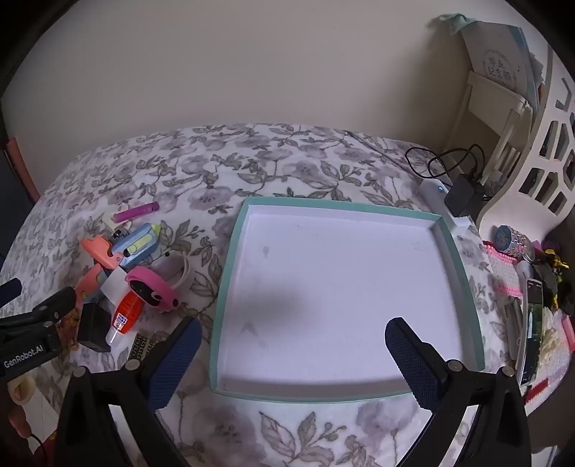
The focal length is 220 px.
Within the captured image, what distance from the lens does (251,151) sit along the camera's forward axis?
1.315 feet

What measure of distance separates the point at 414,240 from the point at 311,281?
16.9cm

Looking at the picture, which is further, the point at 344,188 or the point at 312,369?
the point at 344,188

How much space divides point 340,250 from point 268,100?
1.436 ft

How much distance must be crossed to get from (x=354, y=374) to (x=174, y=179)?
0.412 metres

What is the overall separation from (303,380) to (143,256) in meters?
0.251

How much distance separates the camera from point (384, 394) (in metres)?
0.171

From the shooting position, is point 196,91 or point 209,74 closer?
point 209,74

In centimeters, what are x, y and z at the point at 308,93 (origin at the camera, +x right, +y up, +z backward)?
(4.2, 39.2, -43.9)

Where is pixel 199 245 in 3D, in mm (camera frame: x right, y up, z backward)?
(-120, 10, -273)

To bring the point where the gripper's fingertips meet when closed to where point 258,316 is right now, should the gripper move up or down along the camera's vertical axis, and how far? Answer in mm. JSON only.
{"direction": "down", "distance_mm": 29}

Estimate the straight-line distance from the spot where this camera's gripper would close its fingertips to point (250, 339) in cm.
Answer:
10.2

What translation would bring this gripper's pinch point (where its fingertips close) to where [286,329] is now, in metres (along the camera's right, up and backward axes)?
(-0.006, -0.040, -0.086)

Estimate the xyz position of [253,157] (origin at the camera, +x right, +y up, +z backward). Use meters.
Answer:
(-0.072, 0.181, -0.388)

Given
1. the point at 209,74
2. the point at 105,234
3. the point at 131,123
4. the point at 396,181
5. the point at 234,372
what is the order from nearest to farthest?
the point at 234,372
the point at 105,234
the point at 396,181
the point at 209,74
the point at 131,123

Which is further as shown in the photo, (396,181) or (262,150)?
(262,150)

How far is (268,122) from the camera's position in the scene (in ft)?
1.615

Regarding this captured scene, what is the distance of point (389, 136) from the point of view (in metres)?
0.506

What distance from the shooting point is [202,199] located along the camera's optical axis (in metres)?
0.322

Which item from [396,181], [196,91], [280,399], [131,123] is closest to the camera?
[280,399]

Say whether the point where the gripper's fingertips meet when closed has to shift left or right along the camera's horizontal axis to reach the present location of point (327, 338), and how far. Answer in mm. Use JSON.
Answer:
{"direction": "right", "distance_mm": 35}

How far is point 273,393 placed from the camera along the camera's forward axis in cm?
17.8

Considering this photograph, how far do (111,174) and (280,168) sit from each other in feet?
1.408

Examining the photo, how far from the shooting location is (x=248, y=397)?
15.4cm

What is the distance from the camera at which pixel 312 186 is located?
34.0cm

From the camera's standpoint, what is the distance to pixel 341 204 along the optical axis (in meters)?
0.285

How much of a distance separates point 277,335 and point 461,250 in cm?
31.4
